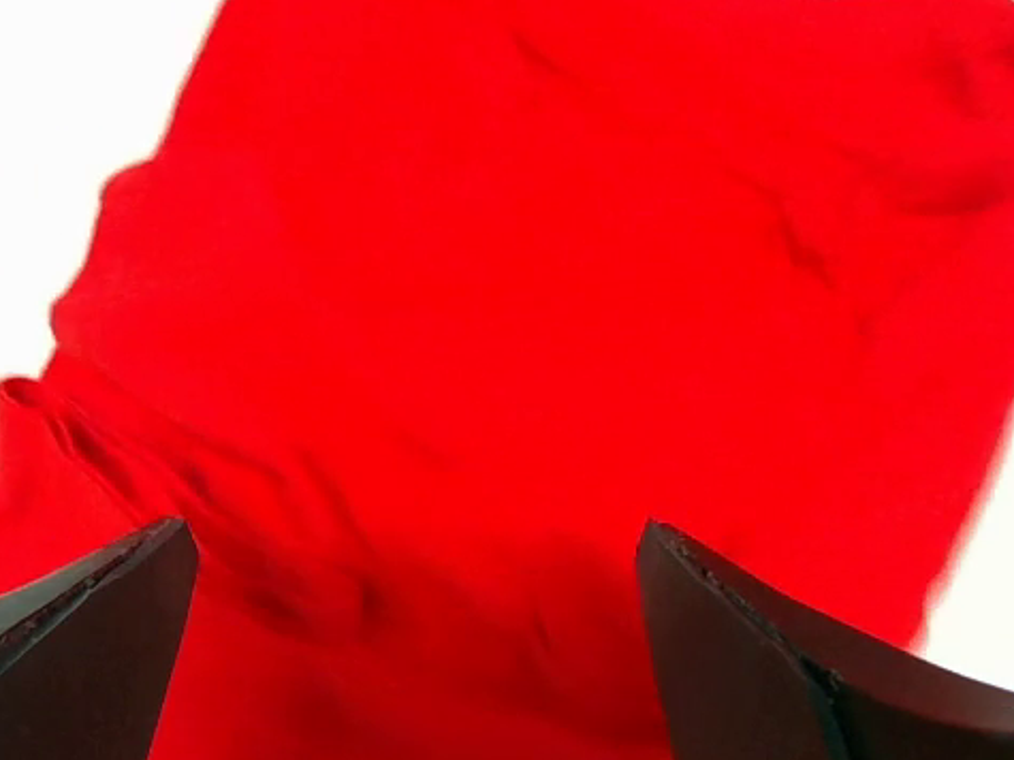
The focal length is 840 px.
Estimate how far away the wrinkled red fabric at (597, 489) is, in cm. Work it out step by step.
Actual size ≈ 24.2 cm
Edges: (88, 256), (917, 636)
Size in pixels = sqrt((917 - 88)^2 + (636 - 256)^2) = 912 px
Distance = focal length * actual size / size in pixels = 840 * 24.2 / 912 = 22.3 cm
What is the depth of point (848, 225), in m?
0.224
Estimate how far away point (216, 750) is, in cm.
21.2
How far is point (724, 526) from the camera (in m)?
0.213
